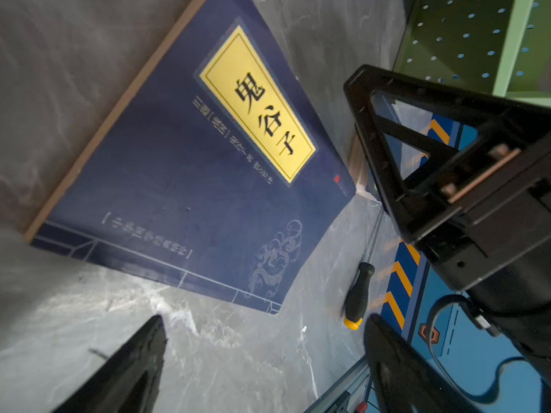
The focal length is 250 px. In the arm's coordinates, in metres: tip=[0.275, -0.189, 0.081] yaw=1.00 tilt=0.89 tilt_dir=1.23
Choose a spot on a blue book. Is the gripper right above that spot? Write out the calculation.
Blue book: at (203, 193)
Spot straight below the gripper: (177, 270)
Offset right in the picture ≈ 0.016 m
Offset up in the picture ≈ 0.036 m
Picture right, in the arm's axes = (cos(yaw), sin(yaw)) = (cos(1.00), sin(1.00)) = (0.540, 0.841)
Picture up, in the arm's axes = (-sin(yaw), cos(yaw)) = (-0.841, 0.540)
Move = offset right × picture right + offset up × picture up = 0.016 × (0.540, 0.841) + 0.036 × (-0.841, 0.540) = (-0.022, 0.033) m
Goal = tip + move = (0.275, -0.189) + (-0.022, 0.033) = (0.253, -0.156) m
Length of the move = √((-0.022)² + 0.033²) = 0.040 m
Lined up (within 0.02 m)? 0.040 ≥ 0.02, so no
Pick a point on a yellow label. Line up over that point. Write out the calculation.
Yellow label: at (235, 75)
Spot straight below the gripper: (177, 270)
Offset right in the picture ≈ 0.034 m
Offset up in the picture ≈ 0.091 m
Picture right, in the arm's axes = (cos(yaw), sin(yaw)) = (cos(1.00), sin(1.00)) = (0.540, 0.841)
Picture up, in the arm's axes = (-sin(yaw), cos(yaw)) = (-0.841, 0.540)
Move = offset right × picture right + offset up × picture up = 0.034 × (0.540, 0.841) + 0.091 × (-0.841, 0.540) = (-0.058, 0.078) m
Goal = tip + move = (0.275, -0.189) + (-0.058, 0.078) = (0.217, -0.111) m
Length of the move = √((-0.058)² + 0.078²) = 0.097 m
Already lined up (within 0.02 m)? 0.097 ≥ 0.02, so no
